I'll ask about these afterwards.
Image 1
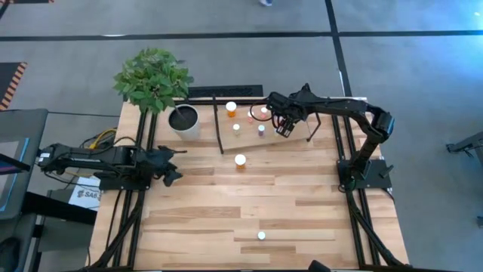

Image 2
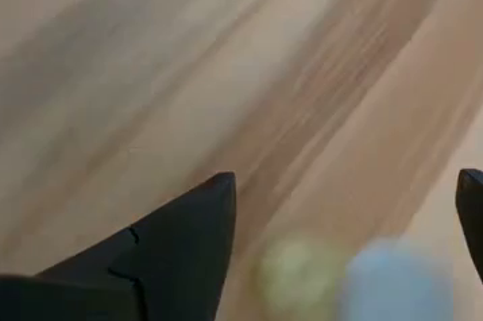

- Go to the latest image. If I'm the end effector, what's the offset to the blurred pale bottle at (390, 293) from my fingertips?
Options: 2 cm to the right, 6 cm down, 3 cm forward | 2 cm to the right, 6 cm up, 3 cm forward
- 2 cm to the right, 6 cm down, 3 cm forward
